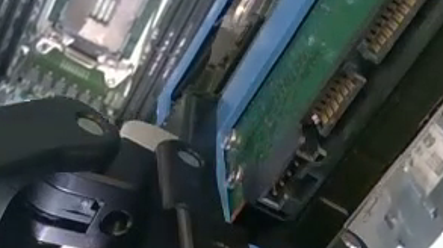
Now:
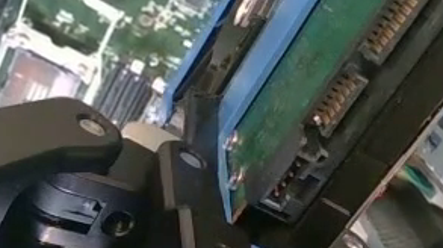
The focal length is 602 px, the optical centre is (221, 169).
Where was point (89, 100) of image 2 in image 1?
[157, 19]
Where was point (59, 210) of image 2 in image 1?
moved
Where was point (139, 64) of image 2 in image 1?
out of view
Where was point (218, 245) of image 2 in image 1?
on the gripper
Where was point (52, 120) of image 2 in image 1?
on the gripper
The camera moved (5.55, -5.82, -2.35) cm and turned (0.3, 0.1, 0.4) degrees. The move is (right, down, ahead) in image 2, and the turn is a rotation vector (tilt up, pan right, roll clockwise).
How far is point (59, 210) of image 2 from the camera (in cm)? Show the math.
In image 1: it moved, so can't triangulate
Depth ≈ 10.7 cm
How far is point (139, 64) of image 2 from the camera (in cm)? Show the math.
In image 1: out of view, so can't triangulate
Depth ≈ 45.0 cm
